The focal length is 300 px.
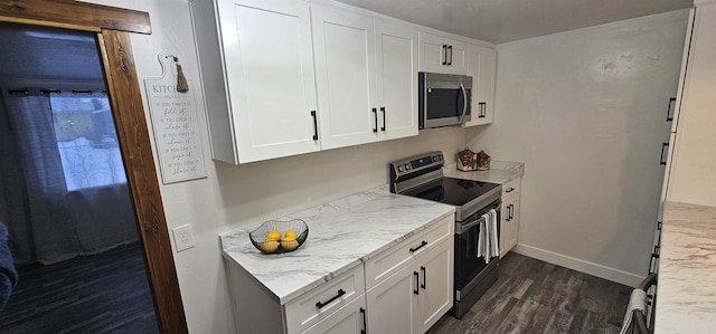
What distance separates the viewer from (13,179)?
131 inches

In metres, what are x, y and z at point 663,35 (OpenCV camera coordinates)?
(2.17, -0.94, 2.12)

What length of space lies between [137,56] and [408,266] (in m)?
1.66

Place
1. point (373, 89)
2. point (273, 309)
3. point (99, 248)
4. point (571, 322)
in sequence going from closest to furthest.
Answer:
point (273, 309) → point (373, 89) → point (571, 322) → point (99, 248)

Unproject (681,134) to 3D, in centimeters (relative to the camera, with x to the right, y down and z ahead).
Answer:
(185, -19, 171)

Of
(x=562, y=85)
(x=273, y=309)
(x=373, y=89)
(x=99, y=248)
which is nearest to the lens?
(x=273, y=309)

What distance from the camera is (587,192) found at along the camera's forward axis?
2613 mm

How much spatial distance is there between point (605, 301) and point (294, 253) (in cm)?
250

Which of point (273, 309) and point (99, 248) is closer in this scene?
point (273, 309)

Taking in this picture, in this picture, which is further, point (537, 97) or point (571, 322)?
point (537, 97)

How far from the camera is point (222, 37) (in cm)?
121

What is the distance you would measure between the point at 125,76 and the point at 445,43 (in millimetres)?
2005

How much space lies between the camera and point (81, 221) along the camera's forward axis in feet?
12.0

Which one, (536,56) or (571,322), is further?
(536,56)

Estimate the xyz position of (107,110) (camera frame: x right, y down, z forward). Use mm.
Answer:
(-3191, -728, 3816)

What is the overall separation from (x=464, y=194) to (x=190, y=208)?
71.0 inches

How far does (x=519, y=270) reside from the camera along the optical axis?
9.22ft

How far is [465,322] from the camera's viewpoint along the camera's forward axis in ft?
7.11

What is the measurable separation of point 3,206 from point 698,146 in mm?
6098

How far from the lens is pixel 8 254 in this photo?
4.73 feet

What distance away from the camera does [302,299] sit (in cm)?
120

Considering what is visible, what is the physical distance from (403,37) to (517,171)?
1.84 m

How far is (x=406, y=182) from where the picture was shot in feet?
8.04
